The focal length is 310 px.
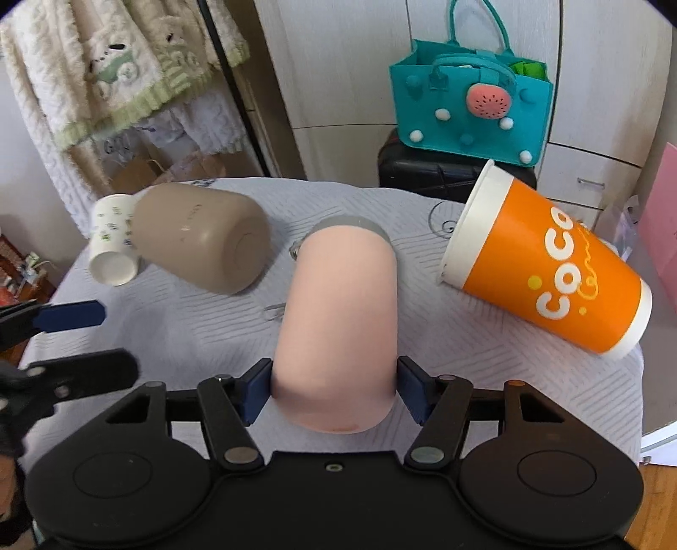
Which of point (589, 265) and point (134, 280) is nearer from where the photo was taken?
point (589, 265)

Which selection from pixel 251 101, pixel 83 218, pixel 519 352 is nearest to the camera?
pixel 519 352

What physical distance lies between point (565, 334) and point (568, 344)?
2.4 centimetres

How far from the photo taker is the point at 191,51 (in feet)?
1.676

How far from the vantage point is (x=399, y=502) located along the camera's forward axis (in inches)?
1.76

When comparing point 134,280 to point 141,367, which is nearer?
point 141,367

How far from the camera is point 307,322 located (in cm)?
12.6

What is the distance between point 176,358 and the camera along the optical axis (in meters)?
0.206

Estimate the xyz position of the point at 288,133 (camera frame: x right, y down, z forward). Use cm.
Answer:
(-17.7, -59.0, 105.4)

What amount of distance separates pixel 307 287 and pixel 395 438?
0.313ft

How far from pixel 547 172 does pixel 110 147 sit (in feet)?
5.051

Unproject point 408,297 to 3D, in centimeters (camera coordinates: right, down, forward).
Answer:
(4.8, 0.3, 20.7)

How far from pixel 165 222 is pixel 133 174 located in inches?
52.23

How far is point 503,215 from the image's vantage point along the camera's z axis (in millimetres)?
139

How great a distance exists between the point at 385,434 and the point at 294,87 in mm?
815

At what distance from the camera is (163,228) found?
0.195 m

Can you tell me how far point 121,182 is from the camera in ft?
3.179

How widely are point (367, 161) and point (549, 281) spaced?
78.8cm

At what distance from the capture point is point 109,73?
376mm

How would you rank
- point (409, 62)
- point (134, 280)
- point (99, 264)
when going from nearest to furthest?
1. point (99, 264)
2. point (134, 280)
3. point (409, 62)

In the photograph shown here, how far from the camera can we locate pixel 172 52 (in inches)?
17.84

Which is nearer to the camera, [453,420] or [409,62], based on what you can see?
[453,420]

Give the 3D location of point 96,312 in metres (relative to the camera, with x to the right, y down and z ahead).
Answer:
(-0.170, 0.014, 0.175)
